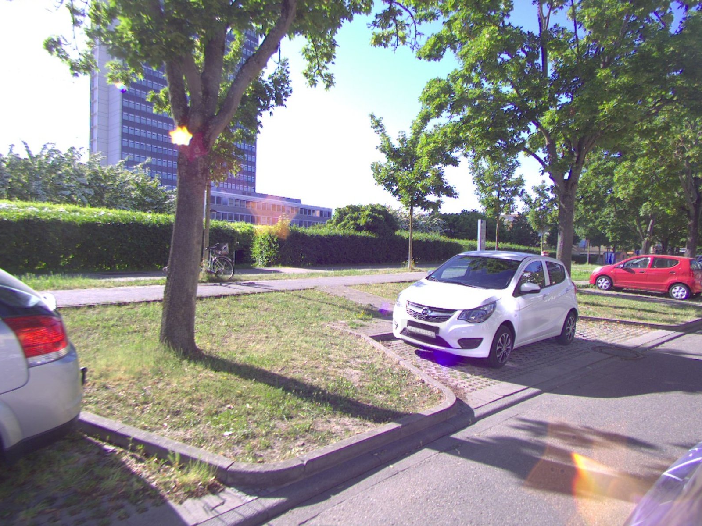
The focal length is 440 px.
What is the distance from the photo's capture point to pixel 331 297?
9794mm

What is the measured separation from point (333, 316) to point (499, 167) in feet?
71.4

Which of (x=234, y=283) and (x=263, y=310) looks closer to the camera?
(x=263, y=310)

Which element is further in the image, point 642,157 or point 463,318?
point 642,157

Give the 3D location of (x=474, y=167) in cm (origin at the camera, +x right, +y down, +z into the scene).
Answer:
(738, -555, 2663)

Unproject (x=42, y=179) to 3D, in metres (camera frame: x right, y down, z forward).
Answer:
(-18.06, -4.69, 24.50)

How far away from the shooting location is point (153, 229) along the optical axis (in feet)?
44.6

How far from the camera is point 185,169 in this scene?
5035 mm

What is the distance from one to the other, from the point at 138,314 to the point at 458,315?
485 centimetres

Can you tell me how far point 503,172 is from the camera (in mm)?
25873

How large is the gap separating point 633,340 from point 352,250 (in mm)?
14623

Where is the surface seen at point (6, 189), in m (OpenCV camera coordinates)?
(-19.47, -3.98, 23.56)

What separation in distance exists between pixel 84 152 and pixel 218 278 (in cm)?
2507

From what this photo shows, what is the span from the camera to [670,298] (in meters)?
14.7

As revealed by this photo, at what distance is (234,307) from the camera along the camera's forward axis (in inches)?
312

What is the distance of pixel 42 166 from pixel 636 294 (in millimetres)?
29489

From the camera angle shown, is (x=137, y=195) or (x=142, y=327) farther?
(x=137, y=195)

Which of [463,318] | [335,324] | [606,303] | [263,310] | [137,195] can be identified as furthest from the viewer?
[137,195]

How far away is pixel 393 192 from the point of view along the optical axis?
62.0 feet

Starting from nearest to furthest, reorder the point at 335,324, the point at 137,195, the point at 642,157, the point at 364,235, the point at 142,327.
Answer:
1. the point at 142,327
2. the point at 335,324
3. the point at 642,157
4. the point at 364,235
5. the point at 137,195

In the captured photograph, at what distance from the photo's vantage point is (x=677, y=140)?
17181mm

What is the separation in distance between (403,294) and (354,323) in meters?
1.29

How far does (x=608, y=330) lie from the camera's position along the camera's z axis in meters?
8.74
